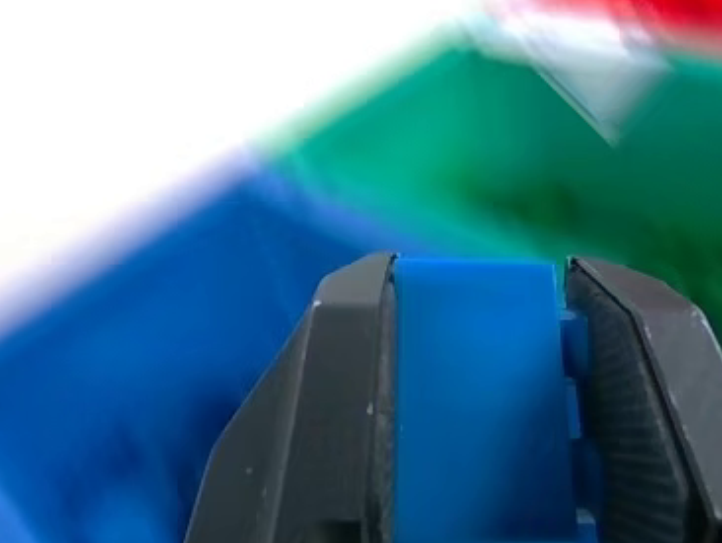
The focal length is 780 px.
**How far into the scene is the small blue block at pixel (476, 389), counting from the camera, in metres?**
0.082

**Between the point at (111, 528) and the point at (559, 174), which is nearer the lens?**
point at (111, 528)

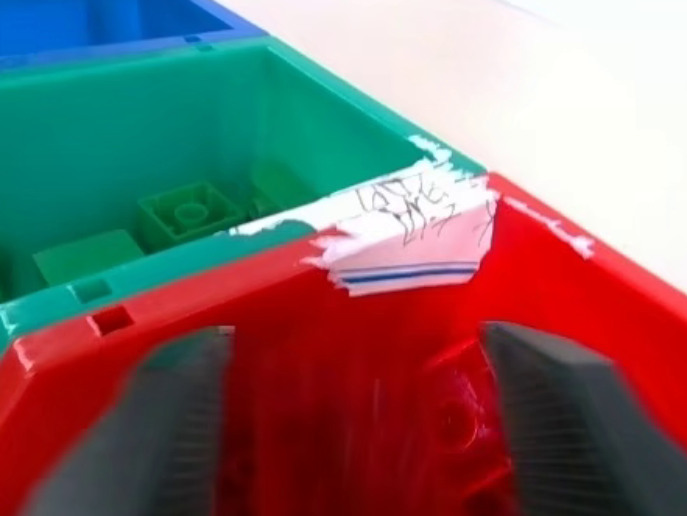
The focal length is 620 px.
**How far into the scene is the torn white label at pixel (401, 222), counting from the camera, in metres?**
0.164

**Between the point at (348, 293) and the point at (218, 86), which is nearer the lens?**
point at (348, 293)

